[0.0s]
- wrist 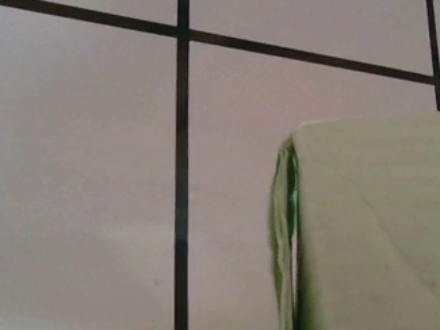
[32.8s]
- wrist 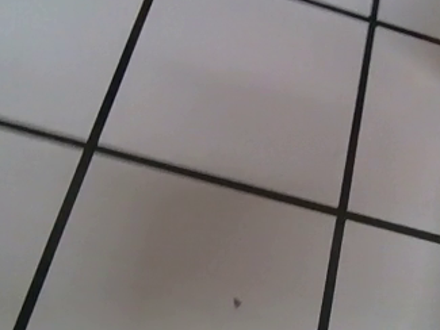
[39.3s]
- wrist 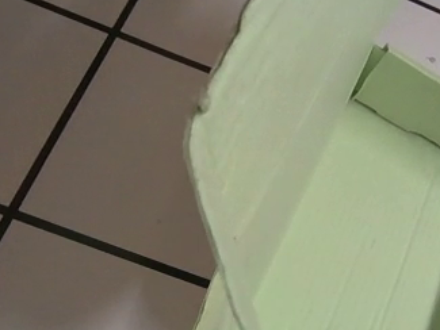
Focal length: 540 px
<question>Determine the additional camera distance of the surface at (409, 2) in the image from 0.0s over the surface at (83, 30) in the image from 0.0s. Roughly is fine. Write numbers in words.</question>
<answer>Forty-six millimetres.</answer>
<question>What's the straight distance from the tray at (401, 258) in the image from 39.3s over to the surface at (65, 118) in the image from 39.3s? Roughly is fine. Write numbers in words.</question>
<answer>One hundred sixty-five millimetres.</answer>
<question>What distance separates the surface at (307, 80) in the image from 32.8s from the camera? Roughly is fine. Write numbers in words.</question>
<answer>Two hundred thirty-three millimetres.</answer>
